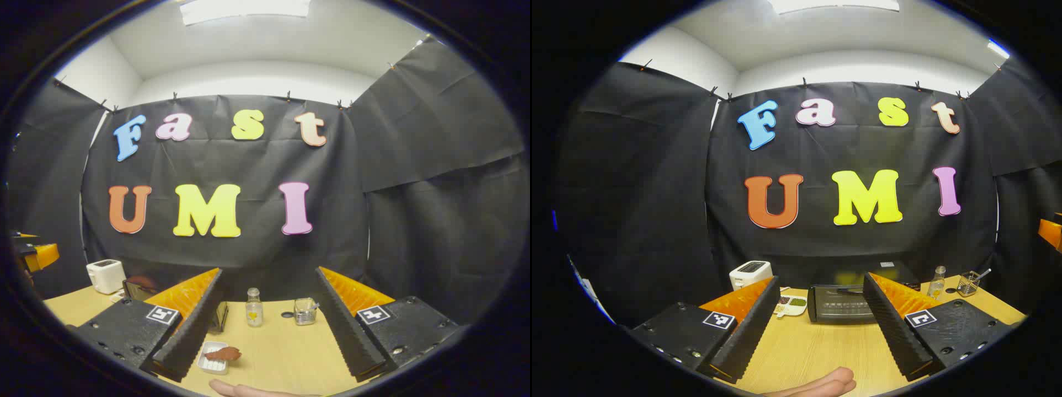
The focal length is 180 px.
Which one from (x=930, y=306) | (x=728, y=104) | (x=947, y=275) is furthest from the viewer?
(x=728, y=104)

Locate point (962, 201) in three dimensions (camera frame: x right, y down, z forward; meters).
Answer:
(0.837, 0.016, 0.606)

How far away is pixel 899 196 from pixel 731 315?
835mm

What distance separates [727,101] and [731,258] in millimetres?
1070

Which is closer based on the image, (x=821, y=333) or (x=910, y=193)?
(x=821, y=333)

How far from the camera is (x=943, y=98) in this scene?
2.208 feet

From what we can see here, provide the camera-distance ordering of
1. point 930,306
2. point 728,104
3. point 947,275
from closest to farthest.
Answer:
1. point 930,306
2. point 947,275
3. point 728,104

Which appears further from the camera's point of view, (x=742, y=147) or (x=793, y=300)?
(x=742, y=147)

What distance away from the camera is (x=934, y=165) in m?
0.687

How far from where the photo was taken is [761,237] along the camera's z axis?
81.1 cm

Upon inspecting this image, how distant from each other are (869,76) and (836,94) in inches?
15.33

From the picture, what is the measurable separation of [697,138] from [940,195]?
1.267 m

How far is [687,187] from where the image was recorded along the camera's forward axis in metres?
0.724

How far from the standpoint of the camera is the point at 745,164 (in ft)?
2.837

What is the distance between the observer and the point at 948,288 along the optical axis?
433 millimetres

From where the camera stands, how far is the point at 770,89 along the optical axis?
901mm

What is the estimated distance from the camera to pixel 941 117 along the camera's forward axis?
680mm

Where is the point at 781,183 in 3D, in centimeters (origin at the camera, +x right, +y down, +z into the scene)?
(-7.8, -8.1, 82.7)

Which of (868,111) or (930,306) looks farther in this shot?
(868,111)

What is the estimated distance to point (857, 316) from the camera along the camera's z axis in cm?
38.2

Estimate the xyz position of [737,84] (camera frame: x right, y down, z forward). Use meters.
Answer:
(-0.524, -1.035, 1.078)

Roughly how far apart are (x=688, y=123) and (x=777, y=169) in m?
0.570

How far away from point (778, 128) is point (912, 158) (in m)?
0.715
